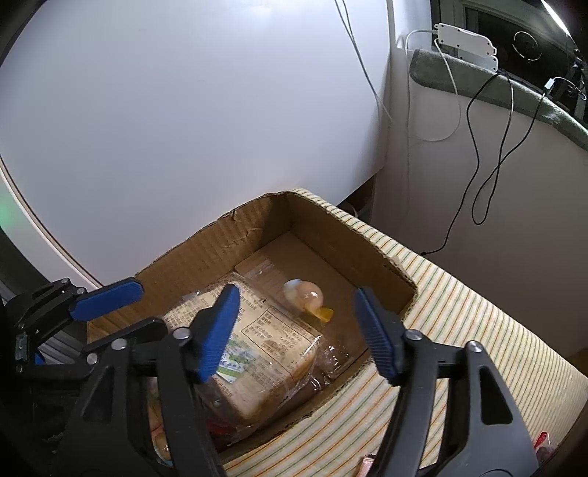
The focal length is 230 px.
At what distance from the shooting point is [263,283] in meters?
0.223

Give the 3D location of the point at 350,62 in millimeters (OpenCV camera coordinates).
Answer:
(93, -283, 293)

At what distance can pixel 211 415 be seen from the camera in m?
0.117

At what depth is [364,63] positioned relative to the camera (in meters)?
0.312

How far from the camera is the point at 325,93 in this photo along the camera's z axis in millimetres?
301

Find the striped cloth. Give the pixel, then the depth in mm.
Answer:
(477, 330), 152 mm

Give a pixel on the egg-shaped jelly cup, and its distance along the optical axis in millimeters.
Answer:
(304, 295), 192 millimeters

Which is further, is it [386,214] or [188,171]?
[386,214]

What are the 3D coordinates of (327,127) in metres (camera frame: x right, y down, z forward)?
(0.053, -0.173, 0.343)

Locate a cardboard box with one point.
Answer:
(352, 234)

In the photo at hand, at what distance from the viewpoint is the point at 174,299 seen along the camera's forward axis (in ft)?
0.686

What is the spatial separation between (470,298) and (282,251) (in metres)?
0.214

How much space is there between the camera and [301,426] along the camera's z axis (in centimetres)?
13.2

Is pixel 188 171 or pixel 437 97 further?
pixel 437 97

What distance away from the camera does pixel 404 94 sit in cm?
38.3

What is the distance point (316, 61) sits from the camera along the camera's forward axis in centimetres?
25.4

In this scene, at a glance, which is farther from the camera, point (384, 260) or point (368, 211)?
point (368, 211)

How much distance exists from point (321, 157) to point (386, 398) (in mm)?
355

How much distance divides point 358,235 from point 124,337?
0.171 metres

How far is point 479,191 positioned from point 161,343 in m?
0.560

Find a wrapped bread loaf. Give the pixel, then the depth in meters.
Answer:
[257,353], 0.129 meters
